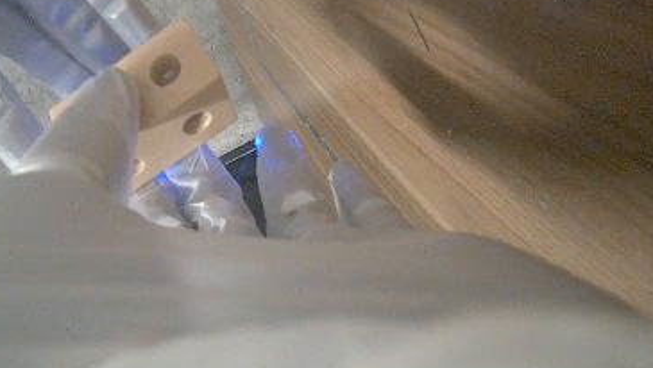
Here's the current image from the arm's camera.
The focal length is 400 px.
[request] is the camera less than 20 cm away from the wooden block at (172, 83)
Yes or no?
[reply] yes
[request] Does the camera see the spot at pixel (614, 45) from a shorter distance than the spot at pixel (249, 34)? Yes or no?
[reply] yes
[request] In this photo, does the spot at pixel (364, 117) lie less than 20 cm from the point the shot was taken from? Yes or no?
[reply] no
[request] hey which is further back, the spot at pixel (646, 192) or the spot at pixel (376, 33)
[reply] the spot at pixel (376, 33)
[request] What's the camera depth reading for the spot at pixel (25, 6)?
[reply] roughly 14.8 cm
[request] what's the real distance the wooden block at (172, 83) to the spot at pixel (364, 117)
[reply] roughly 20.3 cm
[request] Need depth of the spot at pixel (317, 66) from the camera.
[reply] roughly 35.7 cm
